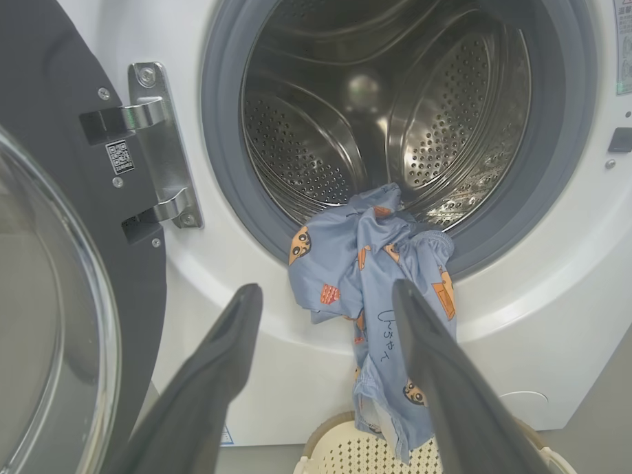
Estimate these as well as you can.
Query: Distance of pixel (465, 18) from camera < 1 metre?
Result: yes
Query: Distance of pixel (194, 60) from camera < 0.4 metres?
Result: yes
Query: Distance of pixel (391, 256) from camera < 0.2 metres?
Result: no
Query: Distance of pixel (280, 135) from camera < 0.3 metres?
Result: no
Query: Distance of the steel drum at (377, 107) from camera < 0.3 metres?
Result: no
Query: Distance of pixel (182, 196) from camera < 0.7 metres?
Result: yes
